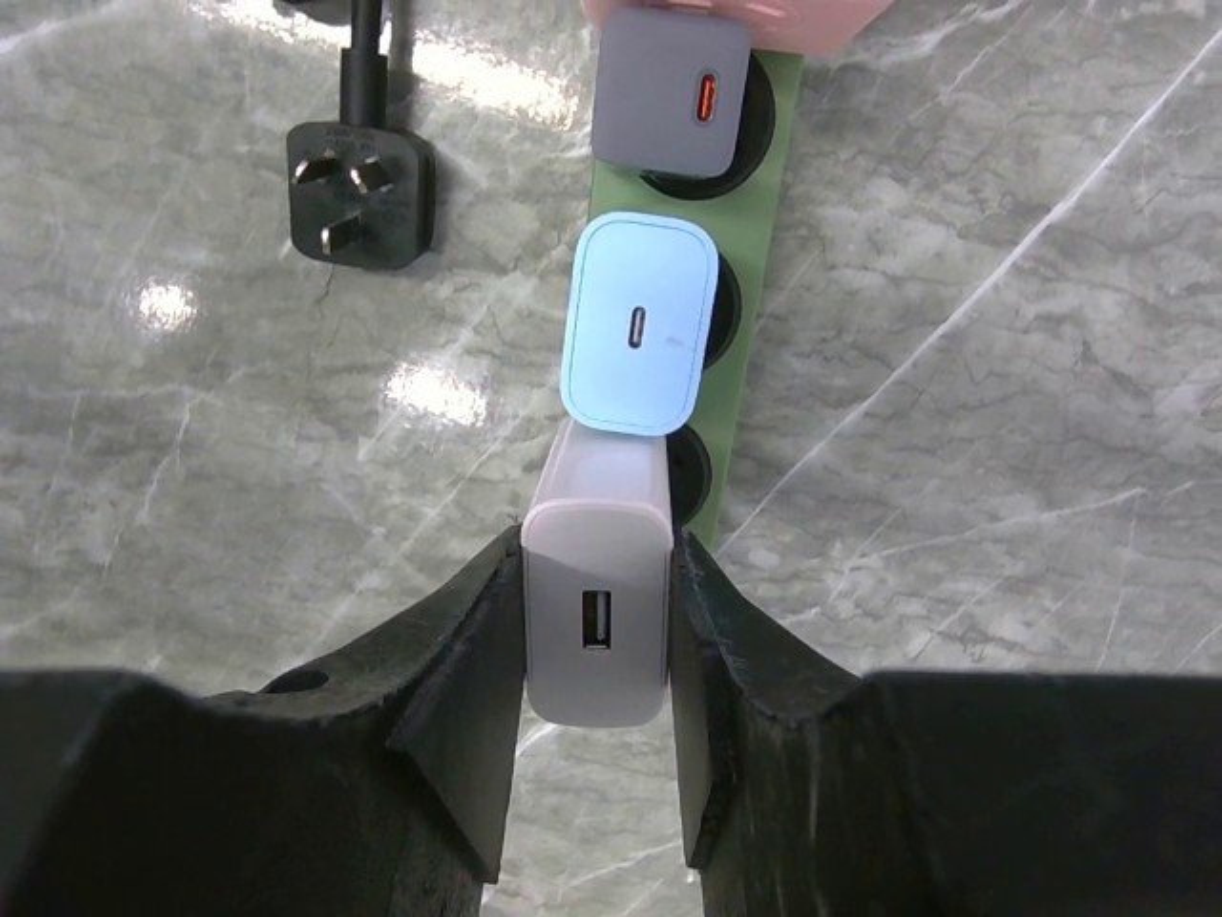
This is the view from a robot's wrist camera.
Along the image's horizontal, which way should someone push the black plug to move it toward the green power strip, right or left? right
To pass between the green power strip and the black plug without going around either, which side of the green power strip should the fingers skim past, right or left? left
